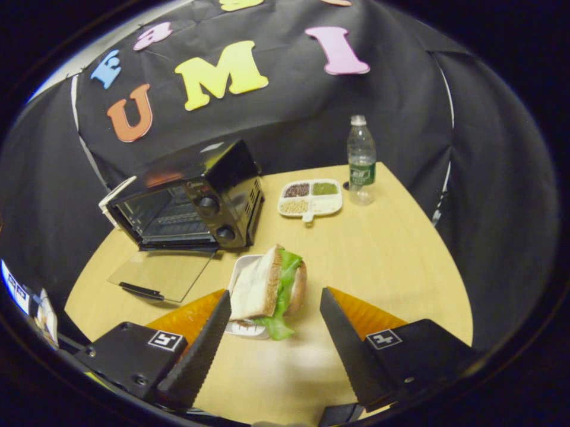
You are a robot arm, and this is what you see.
Q: Give me the depth of pixel x=268, y=312. (Unit: metres)
A: About 0.167 m.
Q: From this vantage point, how far off is pixel x=407, y=263, in metres?
A: Maybe 0.269 m.
Q: Tell me how far into the scene pixel x=126, y=258 sits, measured from the camera. (Unit: metres)
A: Looks like 0.463 m.
Q: From the camera's point of view, is pixel x=196, y=173 or pixel x=197, y=333 farther away?
A: Pixel x=196, y=173, by depth.
Q: From where the camera stands, is pixel x=202, y=86 or pixel x=316, y=235 closer?
A: Pretty sure it's pixel x=316, y=235.
Q: Calculate the distance from pixel x=268, y=312 to pixel x=202, y=86. (Unit: metres)
A: Somewhere around 0.829 m.
